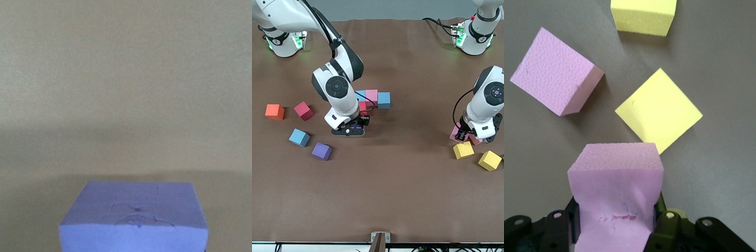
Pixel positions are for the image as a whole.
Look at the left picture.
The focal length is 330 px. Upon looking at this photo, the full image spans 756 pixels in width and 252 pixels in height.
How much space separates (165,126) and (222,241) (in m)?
0.099

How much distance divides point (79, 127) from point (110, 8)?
0.291 ft

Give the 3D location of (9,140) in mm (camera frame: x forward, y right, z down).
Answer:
(255, -88, 12)

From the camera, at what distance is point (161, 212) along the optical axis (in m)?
0.139

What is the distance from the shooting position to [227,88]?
0.754 feet

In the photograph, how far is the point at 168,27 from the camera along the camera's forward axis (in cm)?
23.2

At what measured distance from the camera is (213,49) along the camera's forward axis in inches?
9.01

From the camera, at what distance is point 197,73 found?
0.232 m

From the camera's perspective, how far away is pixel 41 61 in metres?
0.247

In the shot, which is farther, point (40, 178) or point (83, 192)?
point (40, 178)

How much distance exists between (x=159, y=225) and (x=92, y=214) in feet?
0.096

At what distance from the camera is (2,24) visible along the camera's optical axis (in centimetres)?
24.9

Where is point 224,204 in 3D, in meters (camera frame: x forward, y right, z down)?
(0.237, 0.074, 0.059)

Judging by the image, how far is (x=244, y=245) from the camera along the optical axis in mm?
238

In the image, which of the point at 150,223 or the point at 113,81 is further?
the point at 113,81

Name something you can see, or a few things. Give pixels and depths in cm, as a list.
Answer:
- purple block [133,234]: 12.6 cm

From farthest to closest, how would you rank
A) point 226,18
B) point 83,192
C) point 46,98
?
point 46,98 → point 226,18 → point 83,192

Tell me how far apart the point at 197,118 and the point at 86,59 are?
0.299 ft
